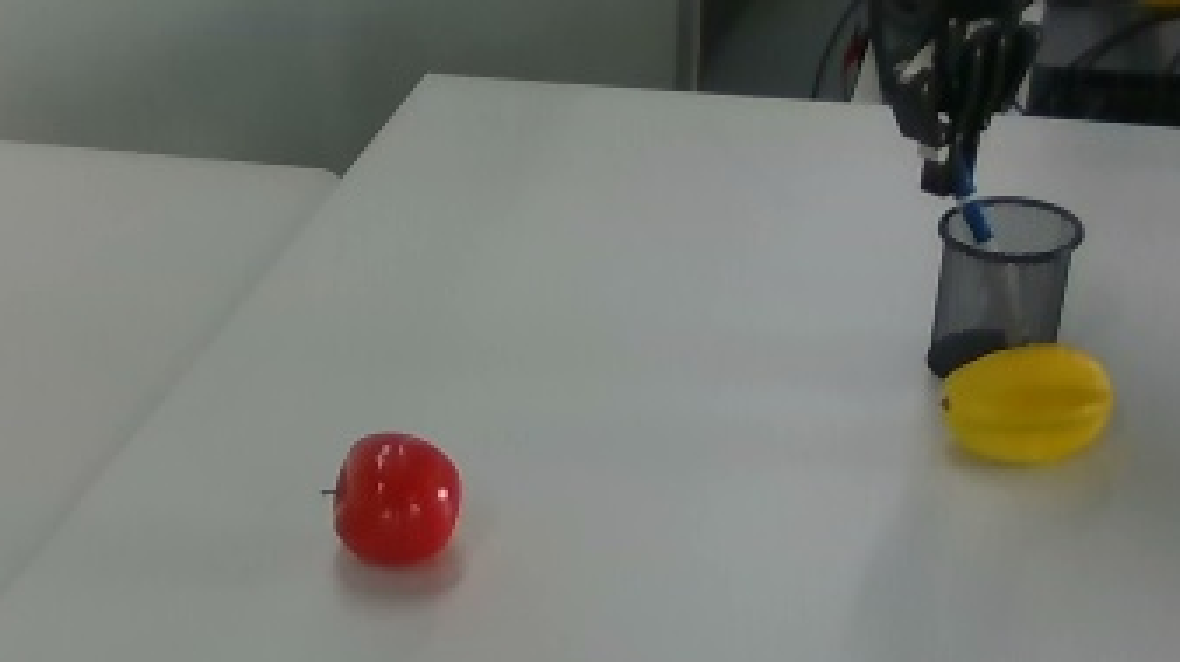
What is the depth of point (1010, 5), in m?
1.299
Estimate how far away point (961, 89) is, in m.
1.345
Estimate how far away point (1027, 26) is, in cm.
137.5
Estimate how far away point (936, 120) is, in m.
1.347
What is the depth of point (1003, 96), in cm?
138.5
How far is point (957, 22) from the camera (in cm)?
131.7
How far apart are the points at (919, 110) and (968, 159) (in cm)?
8.6
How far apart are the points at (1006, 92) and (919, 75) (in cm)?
9.4
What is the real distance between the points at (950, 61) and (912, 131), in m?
0.053
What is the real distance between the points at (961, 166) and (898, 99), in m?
0.094
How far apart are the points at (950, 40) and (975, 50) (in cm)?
2.1
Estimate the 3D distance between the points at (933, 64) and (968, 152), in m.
0.090
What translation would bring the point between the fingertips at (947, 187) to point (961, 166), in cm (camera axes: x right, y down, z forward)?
0.8, -1.3, -0.5
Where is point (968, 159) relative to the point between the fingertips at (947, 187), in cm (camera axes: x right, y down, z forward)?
1.0, -1.6, -1.2
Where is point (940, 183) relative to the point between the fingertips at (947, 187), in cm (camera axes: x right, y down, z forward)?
-1.0, 0.2, -2.0
